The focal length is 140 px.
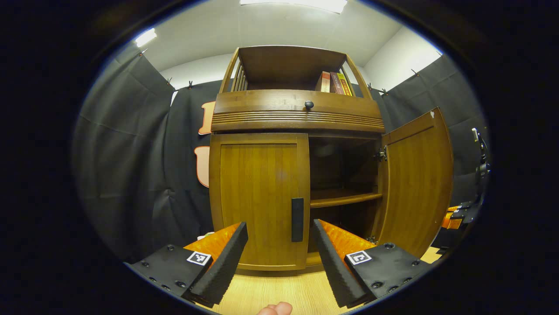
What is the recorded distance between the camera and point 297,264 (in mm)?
319

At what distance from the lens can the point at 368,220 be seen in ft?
1.364

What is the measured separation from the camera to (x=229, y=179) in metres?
0.351

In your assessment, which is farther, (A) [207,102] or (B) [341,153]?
(A) [207,102]

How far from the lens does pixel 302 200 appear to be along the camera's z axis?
33.1cm

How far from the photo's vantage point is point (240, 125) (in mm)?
360

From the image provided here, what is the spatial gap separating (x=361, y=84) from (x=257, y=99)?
45.4cm

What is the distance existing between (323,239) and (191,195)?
1059mm

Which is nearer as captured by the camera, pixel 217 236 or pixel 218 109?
pixel 217 236

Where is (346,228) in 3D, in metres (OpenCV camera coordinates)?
(0.359, 0.412, 0.591)

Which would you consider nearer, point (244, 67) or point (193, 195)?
point (244, 67)

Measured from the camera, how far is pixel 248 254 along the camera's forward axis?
332 millimetres

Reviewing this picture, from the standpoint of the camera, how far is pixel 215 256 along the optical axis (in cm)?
7.0

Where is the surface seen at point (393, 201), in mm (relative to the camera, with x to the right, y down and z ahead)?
(348, 143, 297)

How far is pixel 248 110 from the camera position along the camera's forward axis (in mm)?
368

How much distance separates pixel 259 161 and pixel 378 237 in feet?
1.641

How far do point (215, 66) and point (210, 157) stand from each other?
1.684 meters

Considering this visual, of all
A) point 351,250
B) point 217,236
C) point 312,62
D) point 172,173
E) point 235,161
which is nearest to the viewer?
point 351,250

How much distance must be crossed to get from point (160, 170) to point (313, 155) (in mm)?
989

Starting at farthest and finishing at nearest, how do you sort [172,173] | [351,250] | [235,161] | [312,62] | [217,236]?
1. [172,173]
2. [312,62]
3. [235,161]
4. [217,236]
5. [351,250]

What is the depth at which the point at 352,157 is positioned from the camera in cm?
60.1

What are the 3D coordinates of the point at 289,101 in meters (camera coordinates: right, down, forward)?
(0.033, -0.194, 0.377)

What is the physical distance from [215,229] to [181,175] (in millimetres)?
753
